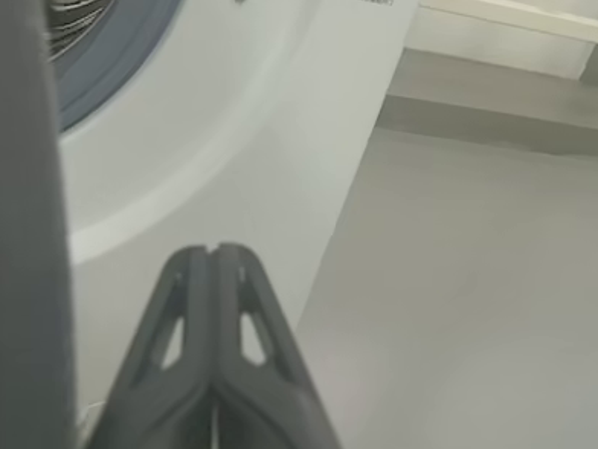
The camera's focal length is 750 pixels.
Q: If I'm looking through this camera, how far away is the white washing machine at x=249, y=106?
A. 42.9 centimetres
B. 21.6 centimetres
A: A
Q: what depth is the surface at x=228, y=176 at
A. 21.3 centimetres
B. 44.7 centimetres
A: B
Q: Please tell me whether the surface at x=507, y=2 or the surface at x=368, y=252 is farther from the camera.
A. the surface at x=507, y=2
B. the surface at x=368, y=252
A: A
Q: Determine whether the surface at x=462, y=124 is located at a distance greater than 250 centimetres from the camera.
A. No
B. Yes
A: A
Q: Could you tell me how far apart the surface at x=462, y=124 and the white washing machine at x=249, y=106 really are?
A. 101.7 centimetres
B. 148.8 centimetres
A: A
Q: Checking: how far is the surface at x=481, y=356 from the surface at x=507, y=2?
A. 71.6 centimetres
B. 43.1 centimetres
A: A
